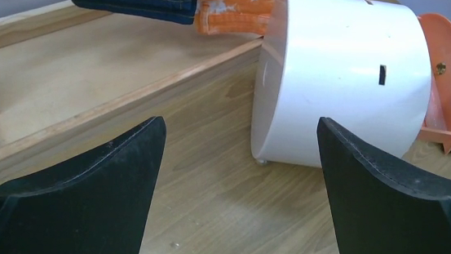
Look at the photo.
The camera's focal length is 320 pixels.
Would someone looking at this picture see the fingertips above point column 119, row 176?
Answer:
yes
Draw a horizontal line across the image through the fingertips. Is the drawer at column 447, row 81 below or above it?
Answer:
above
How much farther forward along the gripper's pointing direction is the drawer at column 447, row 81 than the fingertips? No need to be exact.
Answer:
18 centimeters
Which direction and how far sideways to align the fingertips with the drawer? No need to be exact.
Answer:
right 25 centimeters
